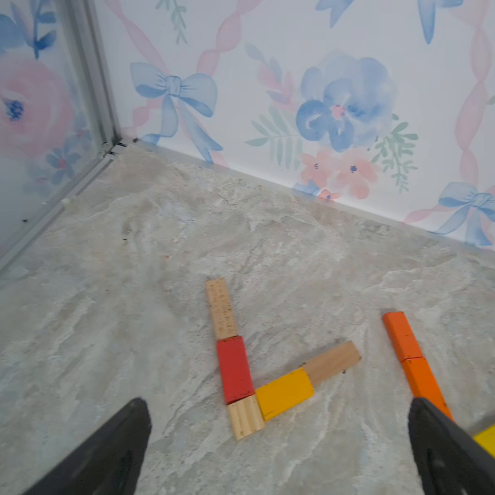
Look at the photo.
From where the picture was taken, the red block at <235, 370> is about 29 cm away.
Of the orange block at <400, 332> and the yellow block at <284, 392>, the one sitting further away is the orange block.
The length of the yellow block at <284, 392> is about 6 cm.
